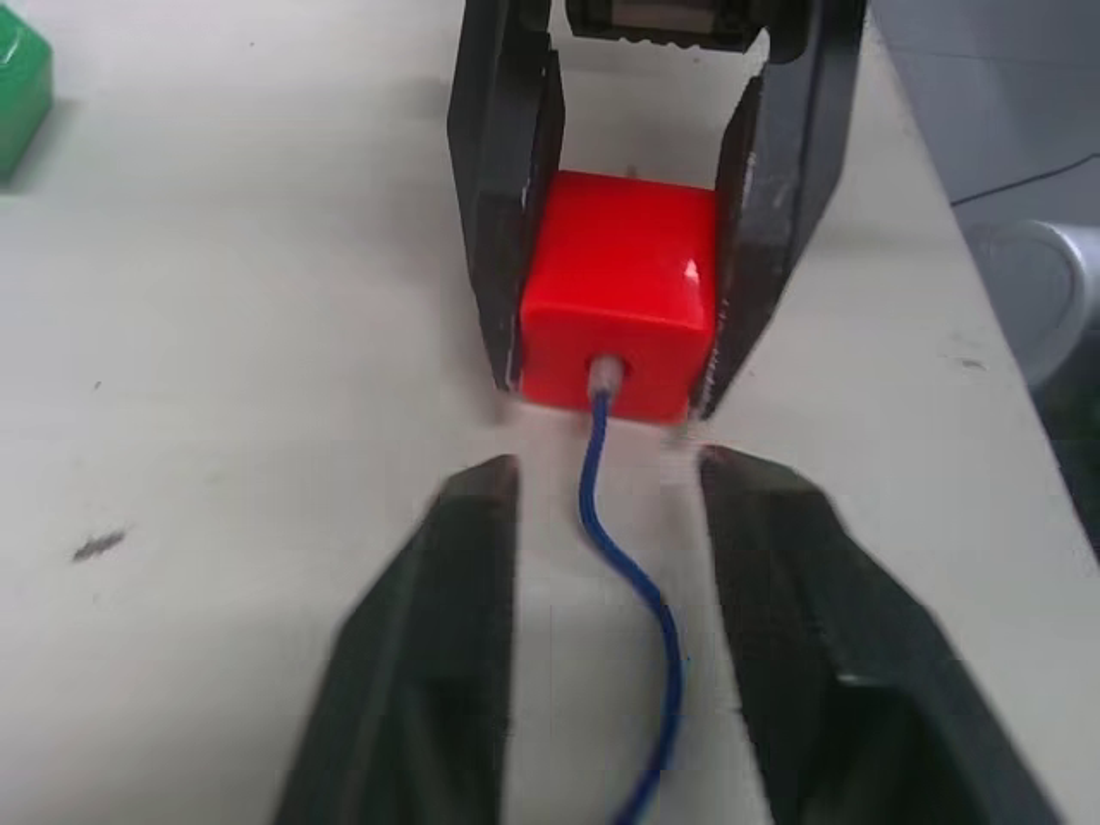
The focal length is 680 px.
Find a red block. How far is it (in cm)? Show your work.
Position in the image: (621, 284)
Endpoints: (527, 284), (713, 310)
Apparent span = sqrt((713 - 527)^2 + (310 - 284)^2) = 188 px
Actual span ≈ 2.7 cm
Depth = focal length * actual span / apparent span = 680 * 2.7 / 188 = 9.8 cm
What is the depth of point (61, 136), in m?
0.15
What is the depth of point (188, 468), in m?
0.11
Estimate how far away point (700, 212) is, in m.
0.11
